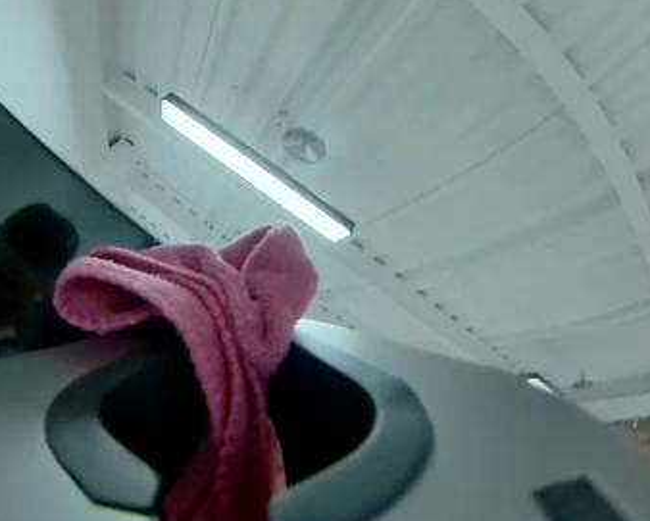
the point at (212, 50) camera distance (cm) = 118
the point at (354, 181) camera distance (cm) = 174
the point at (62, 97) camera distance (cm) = 115
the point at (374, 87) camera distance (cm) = 117
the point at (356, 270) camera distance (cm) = 239
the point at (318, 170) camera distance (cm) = 175
